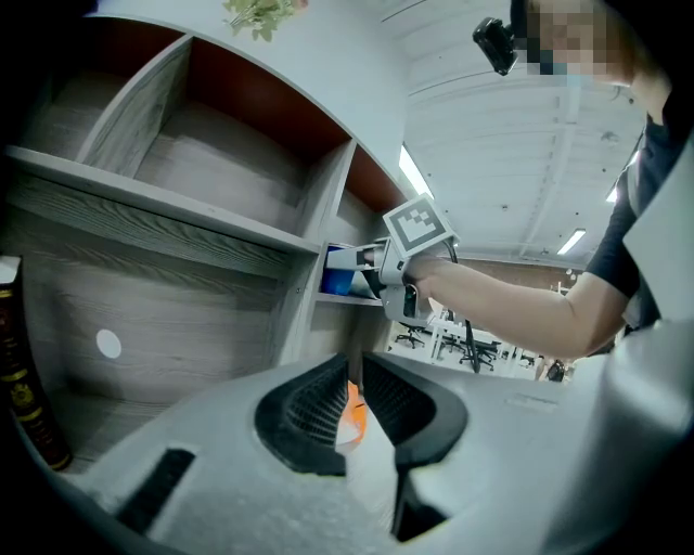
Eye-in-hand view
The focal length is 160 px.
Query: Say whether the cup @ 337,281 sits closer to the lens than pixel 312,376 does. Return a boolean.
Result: false
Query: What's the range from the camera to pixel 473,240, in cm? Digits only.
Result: 366.9
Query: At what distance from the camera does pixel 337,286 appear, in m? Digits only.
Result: 0.267
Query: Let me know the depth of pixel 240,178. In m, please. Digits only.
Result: 0.231
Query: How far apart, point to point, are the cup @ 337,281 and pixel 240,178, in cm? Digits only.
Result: 25.3
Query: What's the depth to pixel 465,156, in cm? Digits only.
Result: 152.5
